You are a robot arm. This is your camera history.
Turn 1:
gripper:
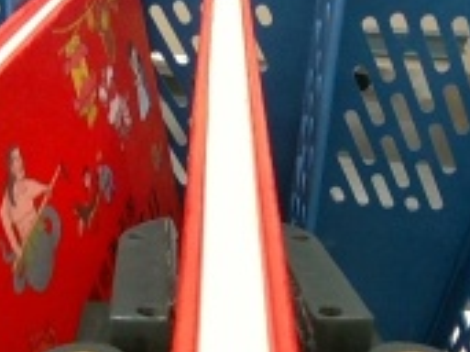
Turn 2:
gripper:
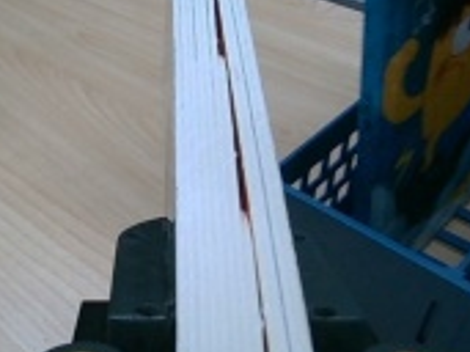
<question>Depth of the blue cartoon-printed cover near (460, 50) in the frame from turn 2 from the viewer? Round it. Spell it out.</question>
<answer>Twenty-eight centimetres.</answer>
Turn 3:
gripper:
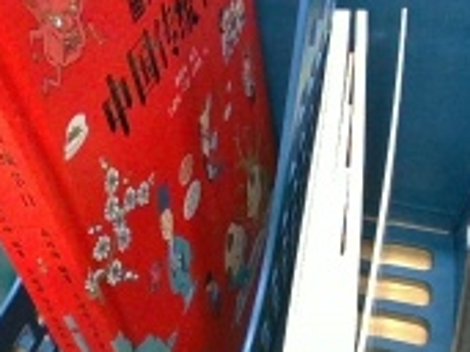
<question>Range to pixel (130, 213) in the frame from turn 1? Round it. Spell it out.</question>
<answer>Twenty centimetres.</answer>
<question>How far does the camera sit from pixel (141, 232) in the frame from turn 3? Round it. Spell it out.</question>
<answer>Seventeen centimetres.</answer>
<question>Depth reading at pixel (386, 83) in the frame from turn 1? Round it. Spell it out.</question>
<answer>Twenty-five centimetres.</answer>
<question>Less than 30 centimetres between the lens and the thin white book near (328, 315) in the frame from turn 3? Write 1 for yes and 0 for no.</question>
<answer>1</answer>
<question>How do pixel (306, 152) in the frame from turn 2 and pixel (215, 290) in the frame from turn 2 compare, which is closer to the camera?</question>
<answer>Pixel (215, 290) in the frame from turn 2.</answer>
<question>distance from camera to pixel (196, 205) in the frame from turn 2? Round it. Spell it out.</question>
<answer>Nine centimetres.</answer>
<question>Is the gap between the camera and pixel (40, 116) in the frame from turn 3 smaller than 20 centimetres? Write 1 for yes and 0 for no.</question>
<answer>1</answer>
